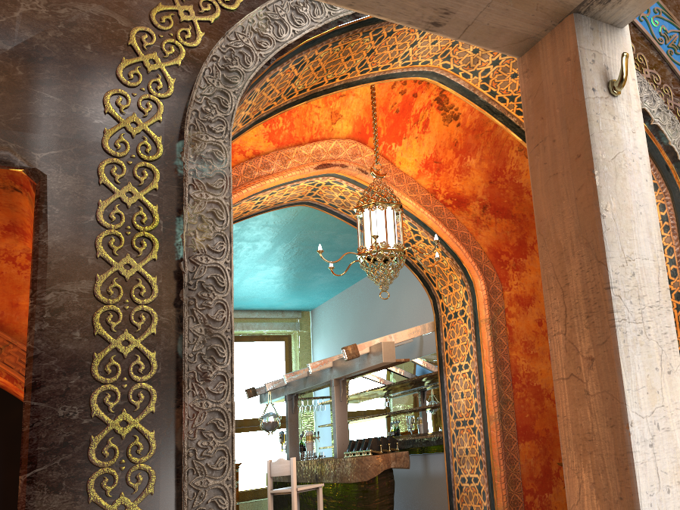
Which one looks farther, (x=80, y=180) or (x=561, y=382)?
(x=80, y=180)

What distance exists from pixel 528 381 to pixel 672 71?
4.00 m

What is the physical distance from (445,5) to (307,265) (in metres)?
9.88

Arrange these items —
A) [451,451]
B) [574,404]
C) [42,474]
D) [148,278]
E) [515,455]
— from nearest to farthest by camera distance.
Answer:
[574,404] < [42,474] < [148,278] < [515,455] < [451,451]

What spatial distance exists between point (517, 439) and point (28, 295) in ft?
16.7

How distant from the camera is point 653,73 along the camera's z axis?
16.7 feet

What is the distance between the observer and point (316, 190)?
7960mm

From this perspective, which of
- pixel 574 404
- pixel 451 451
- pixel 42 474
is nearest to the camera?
pixel 574 404

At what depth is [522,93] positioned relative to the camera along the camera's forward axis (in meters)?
1.82

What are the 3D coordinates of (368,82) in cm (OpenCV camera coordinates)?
(22, -137, 532)

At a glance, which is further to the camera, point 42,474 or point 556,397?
point 42,474

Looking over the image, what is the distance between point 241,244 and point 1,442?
14.3 ft

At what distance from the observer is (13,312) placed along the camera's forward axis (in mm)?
6001

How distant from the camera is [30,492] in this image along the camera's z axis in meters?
2.84

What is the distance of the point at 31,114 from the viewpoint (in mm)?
3256

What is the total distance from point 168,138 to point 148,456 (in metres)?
1.49

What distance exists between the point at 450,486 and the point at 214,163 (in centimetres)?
604

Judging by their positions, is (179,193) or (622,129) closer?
(622,129)

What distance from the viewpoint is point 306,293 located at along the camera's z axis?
13502mm

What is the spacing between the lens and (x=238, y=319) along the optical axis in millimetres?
14610

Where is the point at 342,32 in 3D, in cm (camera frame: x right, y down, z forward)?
(1, -135, 414)

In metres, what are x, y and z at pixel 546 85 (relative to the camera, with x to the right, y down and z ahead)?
(0.55, -0.47, 1.72)

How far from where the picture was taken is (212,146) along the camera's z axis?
3405mm
